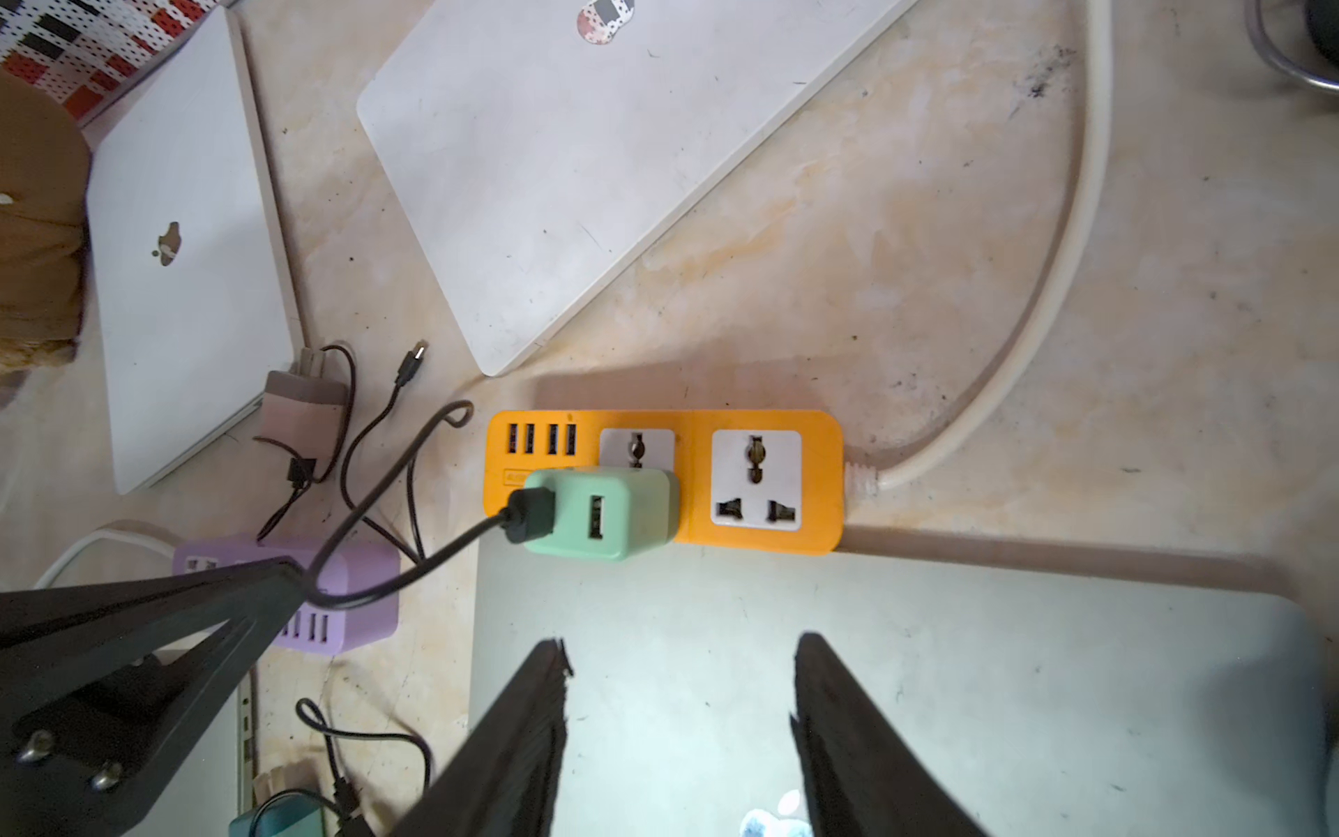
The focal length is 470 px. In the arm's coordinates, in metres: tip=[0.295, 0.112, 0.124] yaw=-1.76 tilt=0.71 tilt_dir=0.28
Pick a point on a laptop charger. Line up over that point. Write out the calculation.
Laptop charger: pixel (600, 510)
Spot straight below the gripper: (765, 590)
Gap right in the image ≈ -0.040 m
Gap up in the image ≈ 0.030 m
Image right, in the arm's axes = (cos(yaw), sin(yaw)) = (cos(-1.76), sin(-1.76)) = (-0.188, -0.982)
Image up, in the arm's axes = (-sin(yaw), cos(yaw)) = (0.982, -0.188)
Move = gap right * image right + gap up * image up = -0.040 * (-0.188, -0.982) + 0.030 * (0.982, -0.188) = (0.037, 0.034) m
Goal = tip + move = (0.295, 0.112) + (0.037, 0.034) = (0.332, 0.146) m
Distance to move = sqrt(0.037^2 + 0.034^2) = 0.050 m
Already lined up (within 0.02 m)? 0.050 >= 0.02, so no
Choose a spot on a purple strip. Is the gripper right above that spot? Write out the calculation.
Purple strip: pixel (370, 623)
Spot straight below the gripper: (765, 590)
Gap right in the image ≈ -0.214 m
Gap up in the image ≈ -0.032 m
Image right, in the arm's axes = (cos(yaw), sin(yaw)) = (cos(-1.76), sin(-1.76)) = (-0.188, -0.982)
Image up, in the arm's axes = (-sin(yaw), cos(yaw)) = (0.982, -0.188)
Move = gap right * image right + gap up * image up = -0.214 * (-0.188, -0.982) + (-0.032) * (0.982, -0.188) = (0.009, 0.216) m
Goal = tip + move = (0.295, 0.112) + (0.009, 0.216) = (0.304, 0.328) m
Distance to move = sqrt(0.009^2 + 0.216^2) = 0.216 m
Lined up (within 0.02 m)? 0.216 >= 0.02, so no
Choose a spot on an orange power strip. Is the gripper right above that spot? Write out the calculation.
Orange power strip: pixel (766, 478)
Spot straight below the gripper: (765, 590)
Gap right in the image ≈ 0.004 m
Gap up in the image ≈ 0.041 m
Image right, in the arm's axes = (cos(yaw), sin(yaw)) = (cos(-1.76), sin(-1.76)) = (-0.188, -0.982)
Image up, in the arm's axes = (-sin(yaw), cos(yaw)) = (0.982, -0.188)
Move = gap right * image right + gap up * image up = 0.004 * (-0.188, -0.982) + 0.041 * (0.982, -0.188) = (0.040, -0.012) m
Goal = tip + move = (0.295, 0.112) + (0.040, -0.012) = (0.335, 0.100) m
Distance to move = sqrt(0.040^2 + (-0.012)^2) = 0.042 m
Lined up (within 0.02 m)? 0.042 >= 0.02, so no
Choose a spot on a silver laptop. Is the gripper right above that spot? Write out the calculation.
Silver laptop: pixel (943, 687)
Spot straight below the gripper: (765, 590)
Gap right in the image ≈ 0.061 m
Gap up in the image ≈ -0.026 m
Image right, in the arm's axes = (cos(yaw), sin(yaw)) = (cos(-1.76), sin(-1.76)) = (-0.188, -0.982)
Image up, in the arm's axes = (-sin(yaw), cos(yaw)) = (0.982, -0.188)
Move = gap right * image right + gap up * image up = 0.061 * (-0.188, -0.982) + (-0.026) * (0.982, -0.188) = (-0.037, -0.055) m
Goal = tip + move = (0.295, 0.112) + (-0.037, -0.055) = (0.258, 0.057) m
Distance to move = sqrt((-0.037)^2 + (-0.055)^2) = 0.066 m
Lined up (within 0.02 m)? 0.066 >= 0.02, so no
